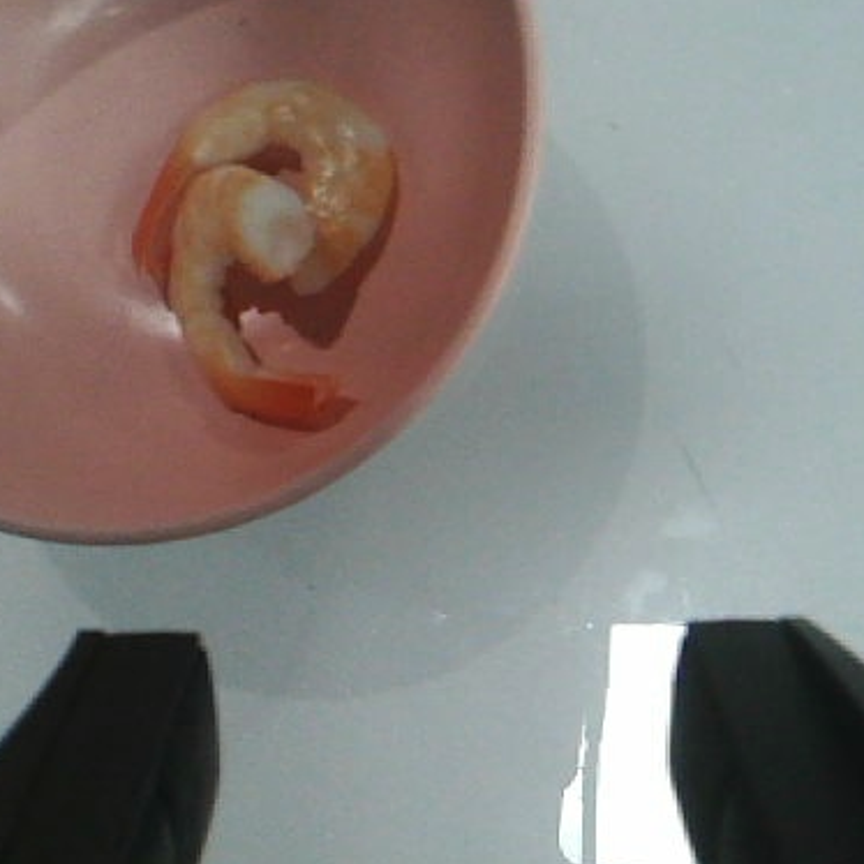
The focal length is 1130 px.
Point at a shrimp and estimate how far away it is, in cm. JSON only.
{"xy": [296, 227], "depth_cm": 20.7}
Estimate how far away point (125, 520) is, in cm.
18.2
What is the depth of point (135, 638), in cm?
12.2
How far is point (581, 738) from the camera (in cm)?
23.6
